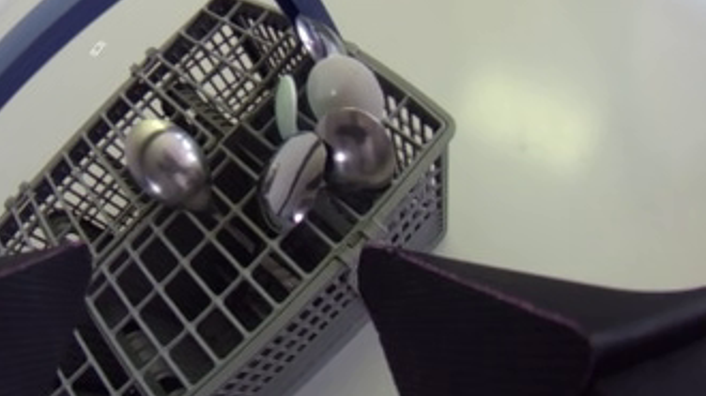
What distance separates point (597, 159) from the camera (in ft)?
0.923

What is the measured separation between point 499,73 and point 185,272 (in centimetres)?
24.5

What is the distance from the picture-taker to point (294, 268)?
169 mm

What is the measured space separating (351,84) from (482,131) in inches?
6.59

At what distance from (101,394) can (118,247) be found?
0.214 ft

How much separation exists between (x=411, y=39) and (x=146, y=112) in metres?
0.207

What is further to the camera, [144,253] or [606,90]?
[606,90]

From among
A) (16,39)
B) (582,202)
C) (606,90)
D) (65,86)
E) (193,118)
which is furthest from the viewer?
(65,86)

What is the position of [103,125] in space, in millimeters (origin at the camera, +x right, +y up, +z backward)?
(-123, 35, -216)

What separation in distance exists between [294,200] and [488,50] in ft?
0.733

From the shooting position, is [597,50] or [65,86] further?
[65,86]

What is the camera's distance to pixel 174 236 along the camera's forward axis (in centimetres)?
18.4

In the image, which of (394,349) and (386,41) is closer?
(394,349)

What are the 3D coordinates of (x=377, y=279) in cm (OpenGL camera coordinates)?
(0.6, -1.9, -11.2)

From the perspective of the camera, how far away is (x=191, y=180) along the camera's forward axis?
0.181 metres

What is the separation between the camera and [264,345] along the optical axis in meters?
0.165

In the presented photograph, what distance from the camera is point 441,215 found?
0.842 ft

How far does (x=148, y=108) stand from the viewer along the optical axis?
0.707 feet

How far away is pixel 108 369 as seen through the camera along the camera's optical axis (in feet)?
0.555

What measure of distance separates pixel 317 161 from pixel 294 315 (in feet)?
0.181

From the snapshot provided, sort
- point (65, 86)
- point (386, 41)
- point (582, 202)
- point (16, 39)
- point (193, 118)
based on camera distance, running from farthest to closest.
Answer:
point (65, 86)
point (386, 41)
point (582, 202)
point (193, 118)
point (16, 39)

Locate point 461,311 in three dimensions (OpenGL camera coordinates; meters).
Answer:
(0.019, -0.019, -0.079)

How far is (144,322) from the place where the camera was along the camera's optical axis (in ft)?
0.559
